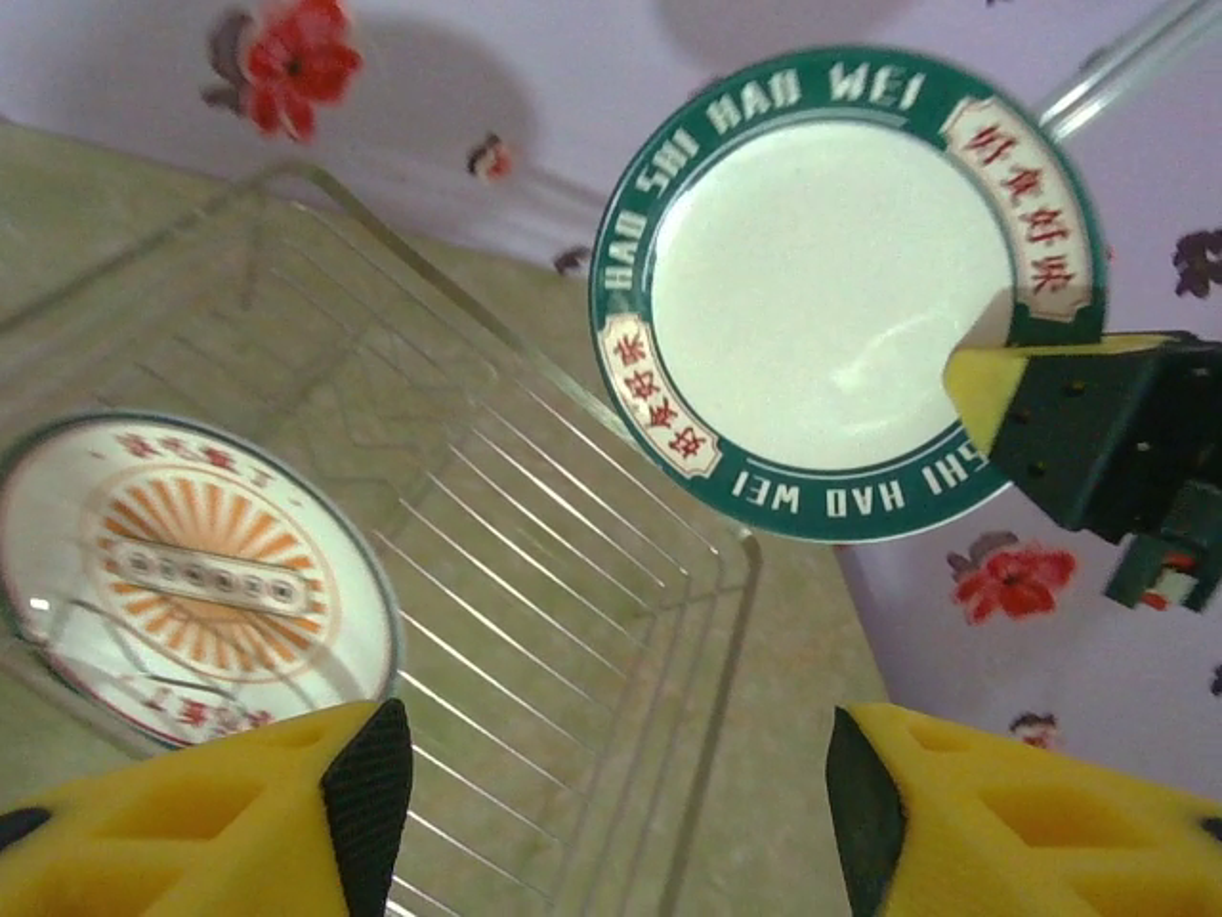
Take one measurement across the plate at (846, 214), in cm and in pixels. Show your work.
Actual span ≈ 17.8 cm
Edges: (705, 502), (973, 77)
Span in pixels = √((973 − 705)² + (502 − 77)²) = 502 px
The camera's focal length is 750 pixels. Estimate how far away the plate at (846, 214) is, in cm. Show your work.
Distance = focal length × actual span ÷ span in pixels = 750 × 17.8 ÷ 502 = 26.6 cm
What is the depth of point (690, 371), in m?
0.31
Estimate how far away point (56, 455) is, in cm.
28.8
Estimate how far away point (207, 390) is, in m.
0.46
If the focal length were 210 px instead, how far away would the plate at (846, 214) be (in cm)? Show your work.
Distance = focal length × actual span ÷ span in pixels = 210 × 17.8 ÷ 502 = 7.4 cm
